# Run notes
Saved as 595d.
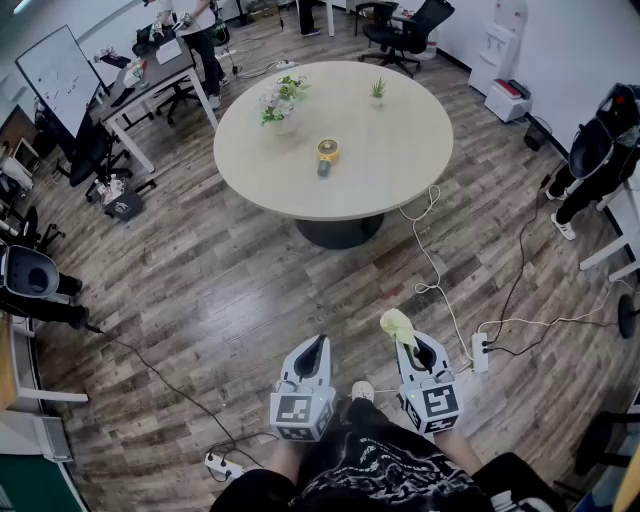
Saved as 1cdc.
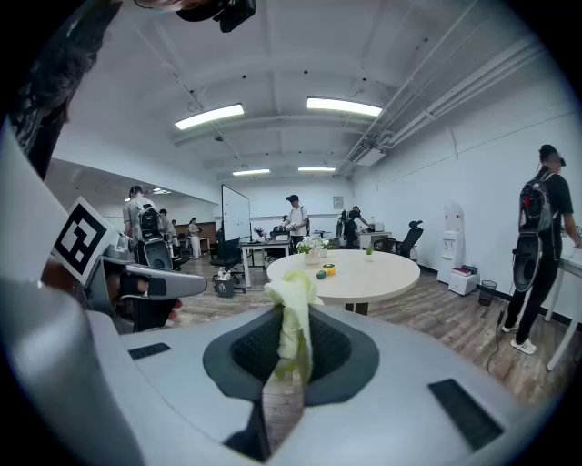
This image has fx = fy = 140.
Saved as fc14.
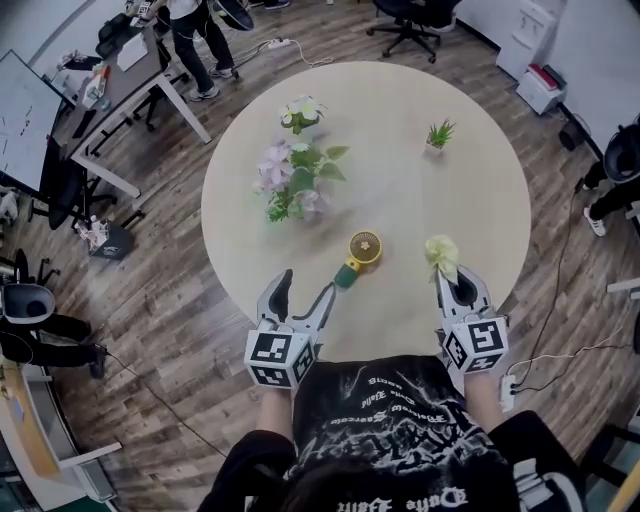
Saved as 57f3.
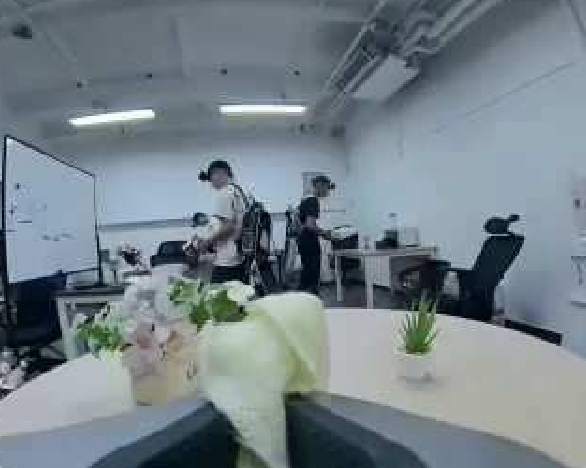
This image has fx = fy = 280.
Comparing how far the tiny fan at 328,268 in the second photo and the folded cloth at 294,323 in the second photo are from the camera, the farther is the tiny fan.
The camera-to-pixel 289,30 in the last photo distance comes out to ten feet.
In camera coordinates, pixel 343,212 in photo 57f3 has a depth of nineteen feet.
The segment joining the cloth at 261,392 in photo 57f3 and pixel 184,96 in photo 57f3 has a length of seventeen feet.
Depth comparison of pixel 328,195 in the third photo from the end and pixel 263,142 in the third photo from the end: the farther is pixel 328,195 in the third photo from the end.
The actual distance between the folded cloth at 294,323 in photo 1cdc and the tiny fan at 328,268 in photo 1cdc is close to two feet.
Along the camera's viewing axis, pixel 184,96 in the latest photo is fourteen feet out.
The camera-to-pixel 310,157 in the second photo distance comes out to fifteen feet.
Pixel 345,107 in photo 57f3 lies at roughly seventeen feet from the camera.
